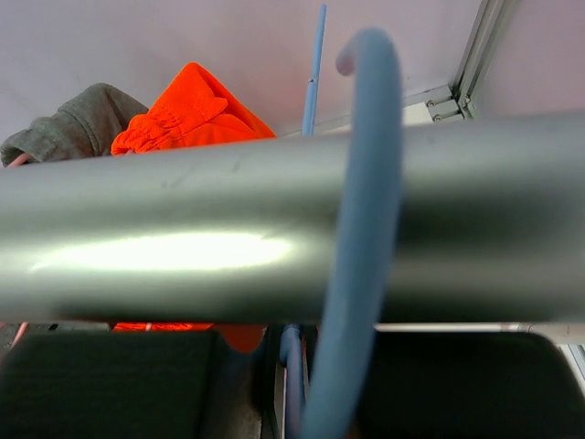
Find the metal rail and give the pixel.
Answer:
(184, 238)

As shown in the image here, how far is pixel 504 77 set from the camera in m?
0.481

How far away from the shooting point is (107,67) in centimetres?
40.7

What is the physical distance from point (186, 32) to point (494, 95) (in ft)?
1.424

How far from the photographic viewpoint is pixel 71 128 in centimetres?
24.9

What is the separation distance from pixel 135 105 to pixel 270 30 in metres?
0.200

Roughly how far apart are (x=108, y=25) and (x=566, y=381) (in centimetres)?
45.1

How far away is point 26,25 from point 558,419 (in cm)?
46.8

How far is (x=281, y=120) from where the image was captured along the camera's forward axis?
581mm

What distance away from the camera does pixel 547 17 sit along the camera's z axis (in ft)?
1.214

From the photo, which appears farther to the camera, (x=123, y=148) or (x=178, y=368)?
(x=123, y=148)

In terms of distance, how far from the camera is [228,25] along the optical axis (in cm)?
39.8

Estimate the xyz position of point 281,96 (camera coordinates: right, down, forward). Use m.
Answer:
(-0.021, -0.188, 0.530)

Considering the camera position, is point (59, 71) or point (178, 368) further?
point (59, 71)

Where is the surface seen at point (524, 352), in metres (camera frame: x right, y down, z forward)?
(0.021, 0.012, 0.032)

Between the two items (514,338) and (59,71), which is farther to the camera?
(59,71)

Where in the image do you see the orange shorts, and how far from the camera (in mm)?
(184,113), 252 mm

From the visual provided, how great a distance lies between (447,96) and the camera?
59.3cm

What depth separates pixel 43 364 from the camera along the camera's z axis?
32mm

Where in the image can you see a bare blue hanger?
(366, 230)
